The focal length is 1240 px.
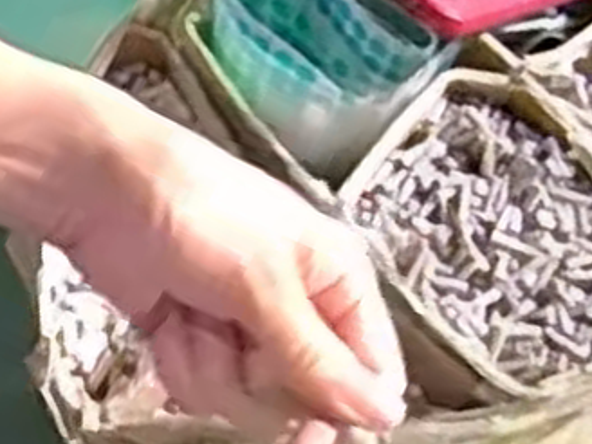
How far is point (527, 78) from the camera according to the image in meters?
0.64

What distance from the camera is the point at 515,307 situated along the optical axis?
2.010 ft

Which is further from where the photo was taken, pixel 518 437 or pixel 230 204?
pixel 518 437

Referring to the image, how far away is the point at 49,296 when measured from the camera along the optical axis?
0.58 metres

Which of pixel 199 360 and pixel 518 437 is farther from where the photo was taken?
pixel 518 437

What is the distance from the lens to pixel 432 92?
25.08 inches

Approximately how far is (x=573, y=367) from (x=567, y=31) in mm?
183

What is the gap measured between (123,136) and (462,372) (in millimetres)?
271

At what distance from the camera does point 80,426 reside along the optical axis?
57.4cm

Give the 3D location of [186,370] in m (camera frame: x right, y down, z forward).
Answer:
(-0.034, 0.045, 0.380)

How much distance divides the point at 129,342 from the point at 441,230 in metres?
0.17

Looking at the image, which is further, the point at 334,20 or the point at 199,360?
the point at 334,20

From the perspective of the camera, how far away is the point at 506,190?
0.63 m

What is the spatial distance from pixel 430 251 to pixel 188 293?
27.5 centimetres

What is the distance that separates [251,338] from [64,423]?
0.788 feet

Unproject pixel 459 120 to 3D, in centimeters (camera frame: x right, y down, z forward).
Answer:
(8.1, -5.2, 63.8)

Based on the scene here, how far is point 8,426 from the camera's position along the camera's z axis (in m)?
0.96

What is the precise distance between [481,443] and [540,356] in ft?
0.18

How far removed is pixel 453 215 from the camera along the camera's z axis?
62.6 centimetres

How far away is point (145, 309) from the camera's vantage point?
15.06 inches

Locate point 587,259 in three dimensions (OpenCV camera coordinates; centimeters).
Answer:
(13.8, 1.7, 62.5)
